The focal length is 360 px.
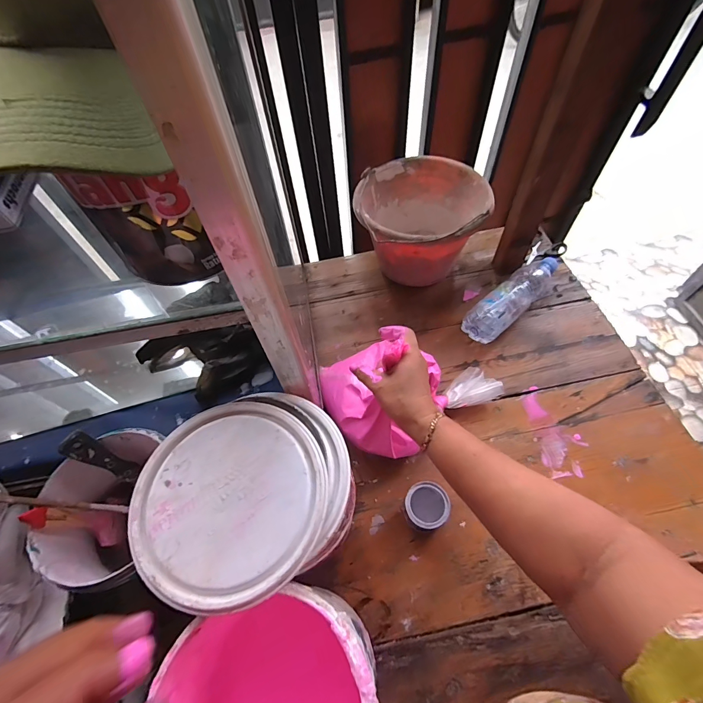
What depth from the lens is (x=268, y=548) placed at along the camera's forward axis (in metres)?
0.314

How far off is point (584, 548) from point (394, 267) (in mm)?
545

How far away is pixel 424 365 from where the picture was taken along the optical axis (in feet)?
1.460

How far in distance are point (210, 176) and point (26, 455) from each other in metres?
0.587

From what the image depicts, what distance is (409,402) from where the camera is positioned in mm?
413

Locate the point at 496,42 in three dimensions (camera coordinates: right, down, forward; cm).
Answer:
(25.2, -53.7, 62.9)

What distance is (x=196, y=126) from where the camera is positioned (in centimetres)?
17.9

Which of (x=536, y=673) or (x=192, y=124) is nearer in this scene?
(x=192, y=124)

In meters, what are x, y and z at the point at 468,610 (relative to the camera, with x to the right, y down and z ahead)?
(0.148, 0.327, 0.458)

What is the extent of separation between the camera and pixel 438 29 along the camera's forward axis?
23.12 inches

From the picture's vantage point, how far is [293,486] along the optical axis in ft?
1.111

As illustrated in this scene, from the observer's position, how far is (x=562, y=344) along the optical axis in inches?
25.40

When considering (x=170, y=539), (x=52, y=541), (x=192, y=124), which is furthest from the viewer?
(x=52, y=541)

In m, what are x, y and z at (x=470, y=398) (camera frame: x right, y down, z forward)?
(0.191, 0.075, 0.579)

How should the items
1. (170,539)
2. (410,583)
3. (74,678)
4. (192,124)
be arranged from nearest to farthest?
(74,678) → (192,124) → (170,539) → (410,583)

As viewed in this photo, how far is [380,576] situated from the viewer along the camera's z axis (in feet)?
1.580

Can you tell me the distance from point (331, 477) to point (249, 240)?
0.236 meters

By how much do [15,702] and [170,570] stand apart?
209mm

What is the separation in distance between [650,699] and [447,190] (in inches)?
29.05

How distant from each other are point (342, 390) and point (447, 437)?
0.671 ft

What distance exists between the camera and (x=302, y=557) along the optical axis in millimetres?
309

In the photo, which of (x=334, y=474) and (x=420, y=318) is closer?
(x=334, y=474)

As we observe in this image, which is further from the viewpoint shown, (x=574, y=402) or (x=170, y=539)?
(x=574, y=402)
